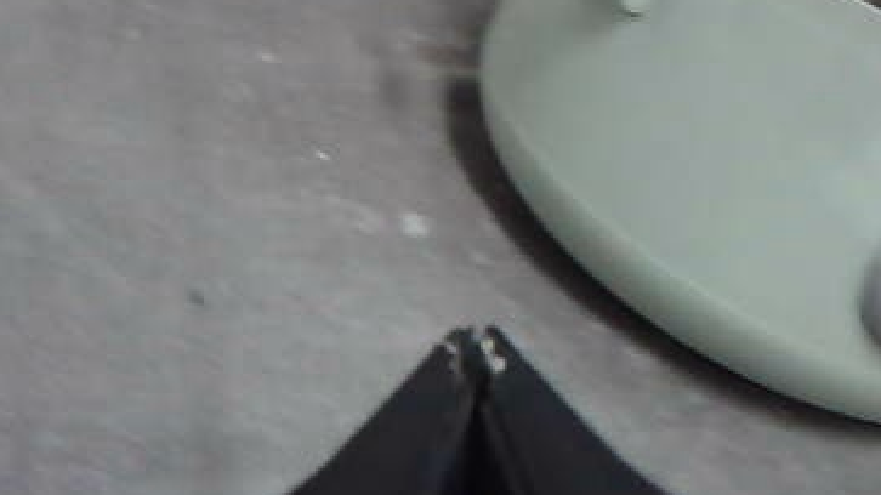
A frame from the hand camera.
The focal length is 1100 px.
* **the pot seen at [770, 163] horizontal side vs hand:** right
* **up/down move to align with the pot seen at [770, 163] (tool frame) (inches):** down: 1.6
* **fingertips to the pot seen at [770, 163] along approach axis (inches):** 6.6
